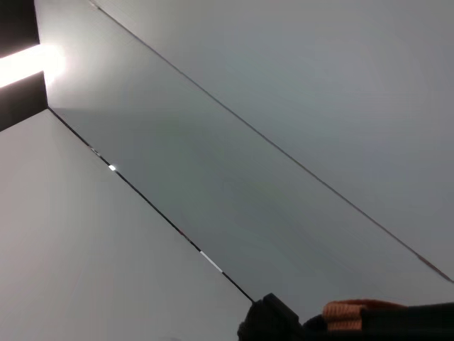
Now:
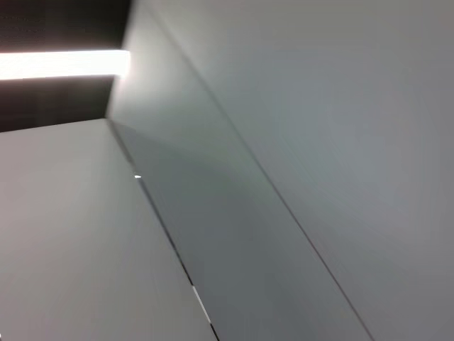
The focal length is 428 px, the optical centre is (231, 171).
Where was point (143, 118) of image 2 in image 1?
[82, 94]
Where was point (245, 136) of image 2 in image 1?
[185, 69]
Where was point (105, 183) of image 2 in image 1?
[70, 176]
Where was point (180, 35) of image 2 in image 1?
out of view
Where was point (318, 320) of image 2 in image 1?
[326, 232]
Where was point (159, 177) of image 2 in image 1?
[122, 149]
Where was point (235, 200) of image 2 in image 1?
[203, 143]
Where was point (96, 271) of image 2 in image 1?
[92, 265]
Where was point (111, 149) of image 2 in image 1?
[64, 139]
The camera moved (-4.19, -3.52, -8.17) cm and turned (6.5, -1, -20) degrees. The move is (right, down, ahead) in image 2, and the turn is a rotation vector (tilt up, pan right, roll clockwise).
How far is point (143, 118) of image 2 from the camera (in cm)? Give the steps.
In image 1: (82, 94)
Lens distortion: small
Corrected for the turn = (82, 94) rotated by (-6.5, 1, 20) degrees = (119, 99)
Disparity in x = 119 − 143 = -24 px
Pixels from centre = 119 − 231 = -112 px
Depth = (focal length × move right − pixels from centre × move ahead) ÷ disparity = (428 × (-4.19) − (-112) × (-8.17)) ÷ (-24) = (-1793.32 − 915.04) ÷ (-24) = -2708.36 ÷ (-24) = 112.8 cm
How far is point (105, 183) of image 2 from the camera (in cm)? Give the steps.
In image 1: (70, 176)
Lens distortion: small
Corrected for the turn = (70, 176) rotated by (-6.5, 1, 20) degrees = (78, 170)
Disparity in x = 78 − 105 = -27 px
Pixels from centre = 78 − 231 = -153 px
Depth = (focal length × move right − pixels from centre × move ahead) ÷ disparity = (428 × (-4.19) − (-153) × (-8.17)) ÷ (-27) = (-1793.32 − 1250.01) ÷ (-27) = -3043.33 ÷ (-27) = 112.7 cm
